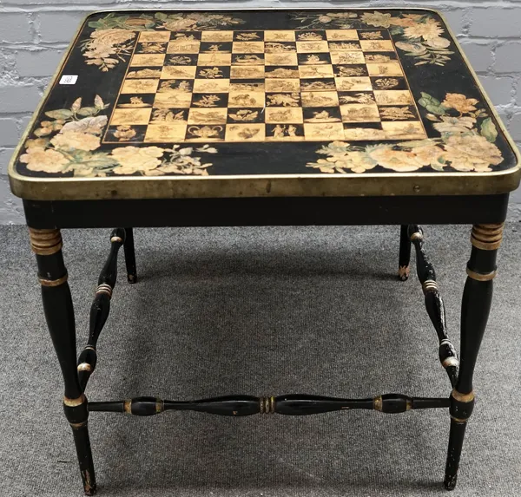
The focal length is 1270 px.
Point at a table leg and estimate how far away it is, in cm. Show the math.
Location: (62, 340)
Edge pixels: (44, 231), (91, 493)
Size in the image = √((91 − 44)² + (493 − 231)²) = 266 px
Physical size ≈ 34.5 cm
Distance from the camera = focal length × physical size / size in the image = 1270 × 34.5 / 266 = 164.7 cm
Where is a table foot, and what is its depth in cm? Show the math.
Location: (471, 336)
Edge pixels: (450, 489), (489, 226)
Size in the image = √((489 − 450)² + (489 − 226)²) = 266 px
Physical size ≈ 34.3 cm
Distance from the camera = focal length × physical size / size in the image = 1270 × 34.3 / 266 = 163.8 cm
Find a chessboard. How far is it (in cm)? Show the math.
Location: (265, 88)
Edge pixels: (119, 91), (408, 86)
Size in the image = √((408 − 119)² + (91 − 86)²) = 289 px
Physical size ≈ 39.6 cm
Distance from the camera = focal length × physical size / size in the image = 1270 × 39.6 / 289 = 174.0 cm
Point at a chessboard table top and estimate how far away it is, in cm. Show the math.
Location: (262, 109)
Edge pixels: (33, 116), (491, 106)
Size in the image = √((491 − 33)² + (116 − 106)²) = 458 px
Physical size ≈ 60.6 cm
Distance from the camera = focal length × physical size / size in the image = 1270 × 60.6 / 458 = 168.0 cm
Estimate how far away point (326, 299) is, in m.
2.156
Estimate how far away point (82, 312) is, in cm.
213.3
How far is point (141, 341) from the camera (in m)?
2.061
